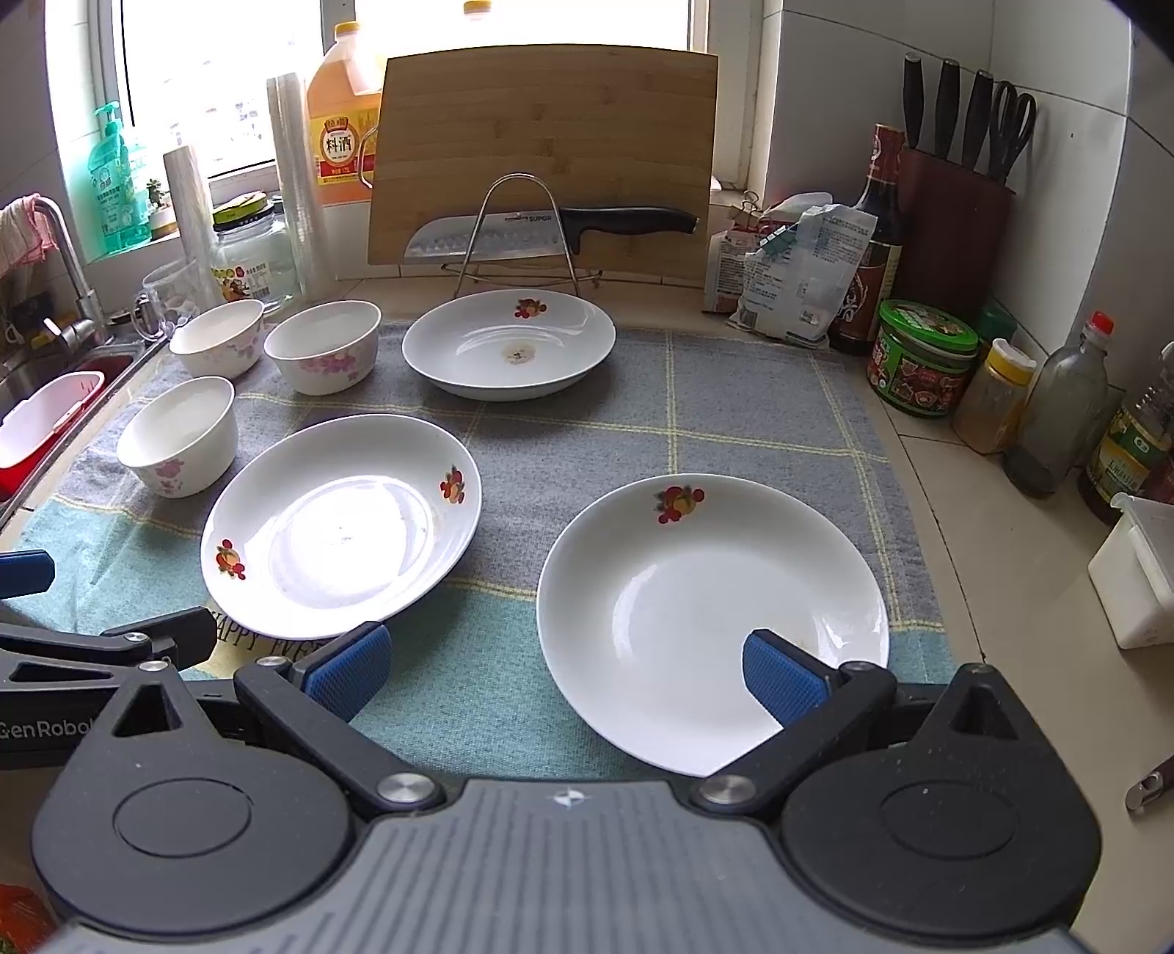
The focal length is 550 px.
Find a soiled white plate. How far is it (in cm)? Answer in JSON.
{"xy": [511, 343], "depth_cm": 48.0}
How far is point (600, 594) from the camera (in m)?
0.29
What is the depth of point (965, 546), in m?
0.32
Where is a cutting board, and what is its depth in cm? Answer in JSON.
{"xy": [609, 124], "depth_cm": 44.1}
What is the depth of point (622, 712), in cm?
23.5
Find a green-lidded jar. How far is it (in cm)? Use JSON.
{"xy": [923, 352], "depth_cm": 38.6}
